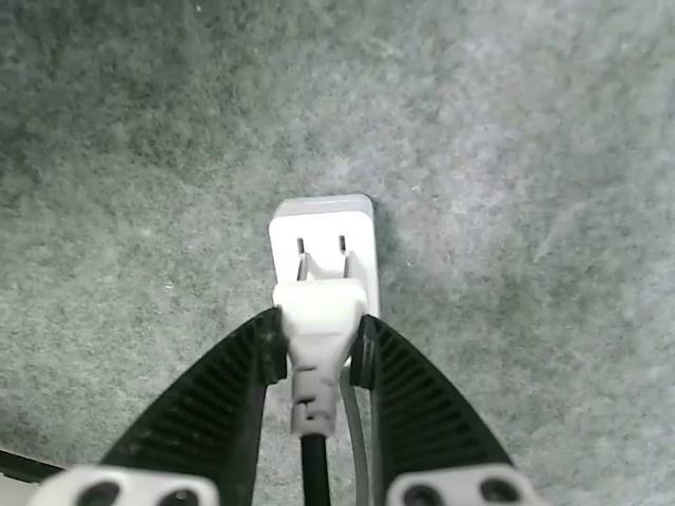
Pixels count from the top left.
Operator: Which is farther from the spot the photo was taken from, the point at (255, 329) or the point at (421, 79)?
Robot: The point at (421, 79), I'd say.
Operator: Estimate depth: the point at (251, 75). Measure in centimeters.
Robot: I'd say 14.0 cm.
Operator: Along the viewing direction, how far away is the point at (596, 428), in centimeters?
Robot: Depth: 20.1 cm.
